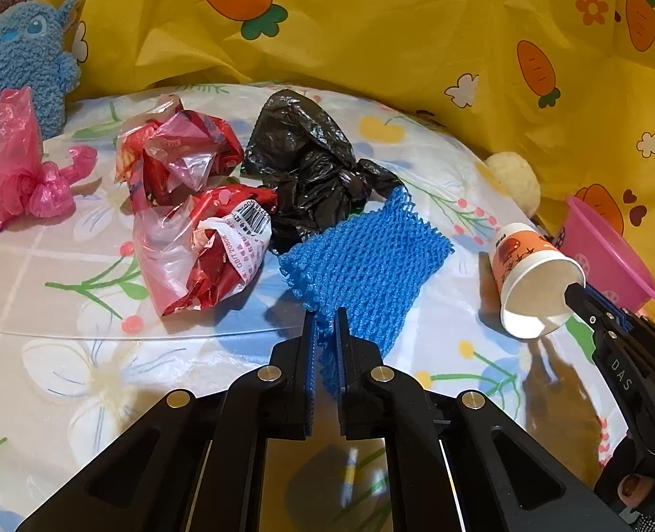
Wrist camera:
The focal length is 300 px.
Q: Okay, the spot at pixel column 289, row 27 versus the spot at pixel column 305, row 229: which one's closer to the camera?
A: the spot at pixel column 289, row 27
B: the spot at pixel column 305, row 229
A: B
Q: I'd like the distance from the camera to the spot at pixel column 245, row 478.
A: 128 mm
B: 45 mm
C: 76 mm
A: B
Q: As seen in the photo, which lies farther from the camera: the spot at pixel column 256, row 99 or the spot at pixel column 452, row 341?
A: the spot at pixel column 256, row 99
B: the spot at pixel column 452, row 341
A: A
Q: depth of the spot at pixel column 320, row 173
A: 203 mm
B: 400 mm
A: A
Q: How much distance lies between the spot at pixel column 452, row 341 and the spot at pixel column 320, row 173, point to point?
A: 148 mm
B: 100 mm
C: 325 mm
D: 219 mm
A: A
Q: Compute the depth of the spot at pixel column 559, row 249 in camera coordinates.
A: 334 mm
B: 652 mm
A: A
